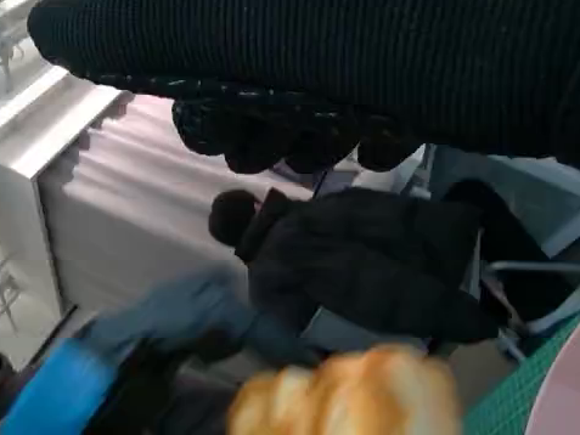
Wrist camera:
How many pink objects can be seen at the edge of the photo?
There is one pink object, partly in view.
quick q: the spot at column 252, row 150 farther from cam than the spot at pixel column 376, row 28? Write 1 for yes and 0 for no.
1
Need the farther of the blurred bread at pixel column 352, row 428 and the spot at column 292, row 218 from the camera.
the spot at column 292, row 218
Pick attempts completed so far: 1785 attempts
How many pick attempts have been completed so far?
1785 attempts
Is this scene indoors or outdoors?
Indoors
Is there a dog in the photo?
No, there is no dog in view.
